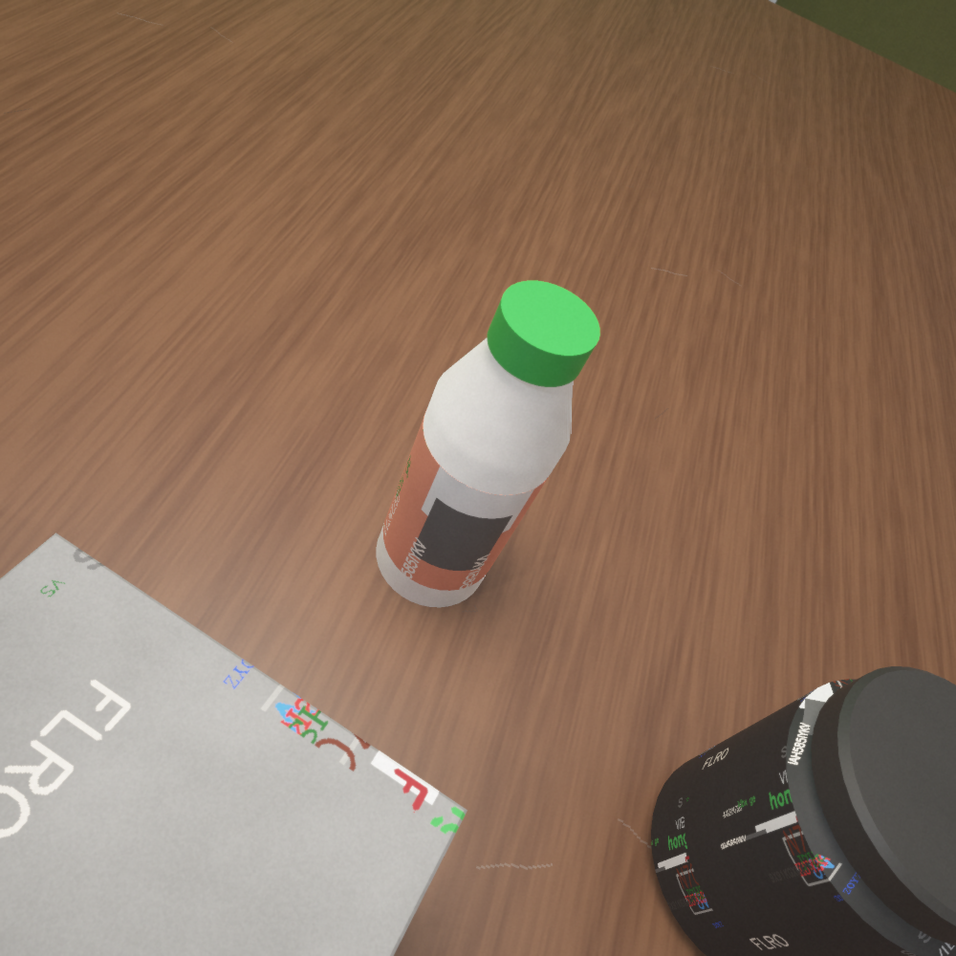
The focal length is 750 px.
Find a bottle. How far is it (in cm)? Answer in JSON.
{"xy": [487, 445], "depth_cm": 22.7}
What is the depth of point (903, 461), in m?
0.458
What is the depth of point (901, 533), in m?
0.417
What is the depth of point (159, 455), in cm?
30.7
